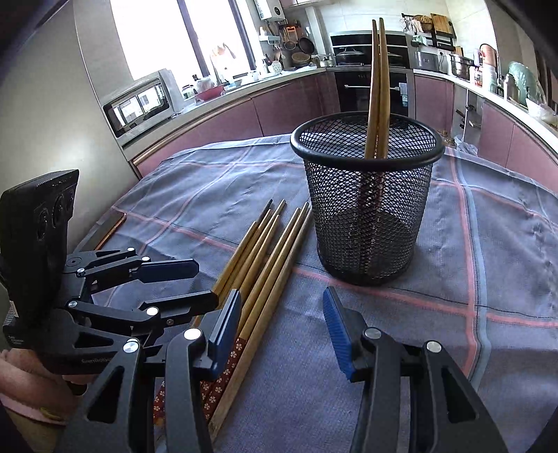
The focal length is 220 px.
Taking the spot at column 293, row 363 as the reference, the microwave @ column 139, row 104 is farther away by 506 millimetres.
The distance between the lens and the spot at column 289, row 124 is 1380 millimetres.
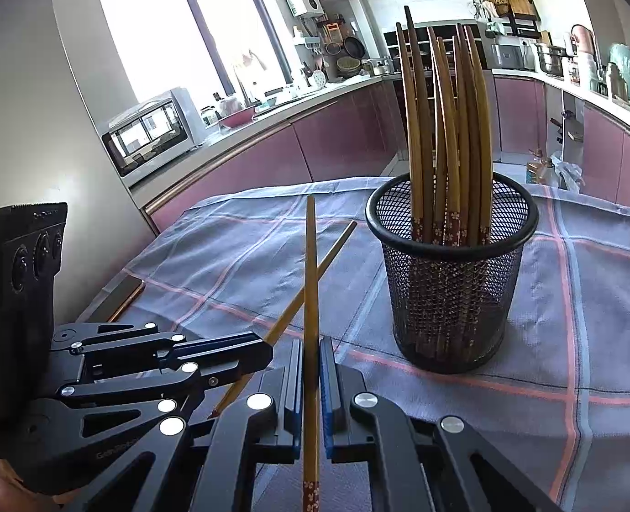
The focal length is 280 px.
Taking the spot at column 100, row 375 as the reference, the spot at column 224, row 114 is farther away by 1279 millimetres.
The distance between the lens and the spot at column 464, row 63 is 133 millimetres.
